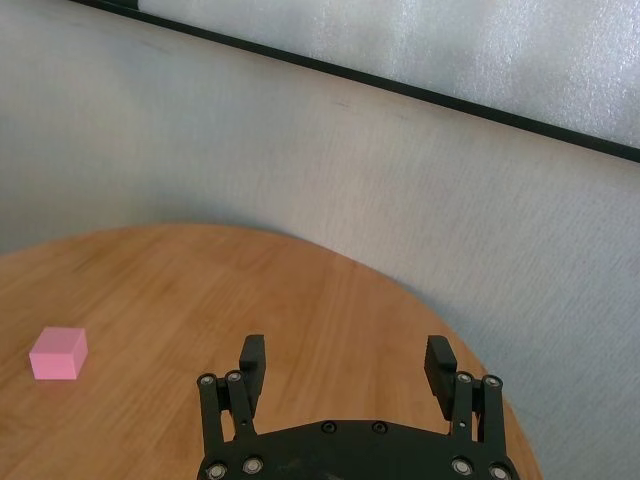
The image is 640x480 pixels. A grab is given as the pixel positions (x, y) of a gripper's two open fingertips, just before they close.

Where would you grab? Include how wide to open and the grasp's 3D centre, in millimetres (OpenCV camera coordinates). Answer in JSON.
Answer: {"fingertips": [[27, 359], [96, 361]], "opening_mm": 53, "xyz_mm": [-218, 100, 331]}

